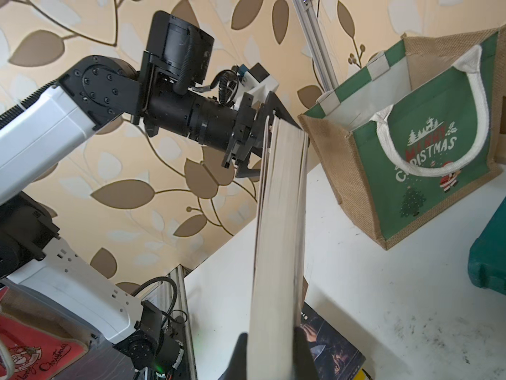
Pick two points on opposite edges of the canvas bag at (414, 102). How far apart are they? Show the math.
Real size ~ 30.0 cm
Opposite edges: (380, 52), (473, 190)
Size in pixels = sqrt((473 - 380)**2 + (190 - 52)**2) = 166 px
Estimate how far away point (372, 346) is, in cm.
36.4
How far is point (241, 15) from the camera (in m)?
0.64
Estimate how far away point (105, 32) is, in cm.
55.0
